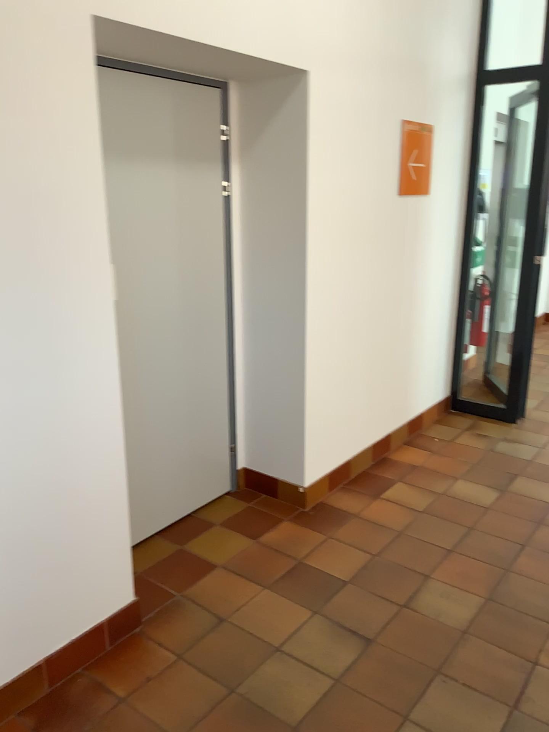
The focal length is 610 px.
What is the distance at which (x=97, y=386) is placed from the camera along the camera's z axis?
79.8 inches

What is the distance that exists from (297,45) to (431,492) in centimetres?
233

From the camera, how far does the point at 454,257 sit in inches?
173

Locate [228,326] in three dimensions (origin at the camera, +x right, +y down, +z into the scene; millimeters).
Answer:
(-236, -169, 3207)

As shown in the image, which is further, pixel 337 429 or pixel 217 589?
pixel 337 429

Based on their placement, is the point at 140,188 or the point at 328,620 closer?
the point at 328,620

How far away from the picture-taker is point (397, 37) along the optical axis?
3.30 m

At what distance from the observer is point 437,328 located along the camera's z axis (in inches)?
175

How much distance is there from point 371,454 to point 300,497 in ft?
2.41

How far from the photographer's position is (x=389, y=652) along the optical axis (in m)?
2.16

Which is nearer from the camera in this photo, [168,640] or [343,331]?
[168,640]

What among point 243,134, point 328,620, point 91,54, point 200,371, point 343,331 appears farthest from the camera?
point 343,331

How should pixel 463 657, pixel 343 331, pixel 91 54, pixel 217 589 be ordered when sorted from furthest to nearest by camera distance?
pixel 343 331, pixel 217 589, pixel 463 657, pixel 91 54

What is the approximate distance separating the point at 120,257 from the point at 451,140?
8.60 ft

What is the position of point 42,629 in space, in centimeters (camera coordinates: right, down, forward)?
(-76, 90, 201)

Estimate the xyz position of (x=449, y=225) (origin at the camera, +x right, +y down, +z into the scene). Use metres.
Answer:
(1.24, -0.93, 4.27)

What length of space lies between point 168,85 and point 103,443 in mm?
1556

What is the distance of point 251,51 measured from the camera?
94.3 inches

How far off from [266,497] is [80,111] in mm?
2140

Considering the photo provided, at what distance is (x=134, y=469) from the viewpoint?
2.80 meters

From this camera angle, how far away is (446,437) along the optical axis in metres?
4.09

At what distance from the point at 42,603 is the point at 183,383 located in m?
1.24

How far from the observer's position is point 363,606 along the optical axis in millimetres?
2402
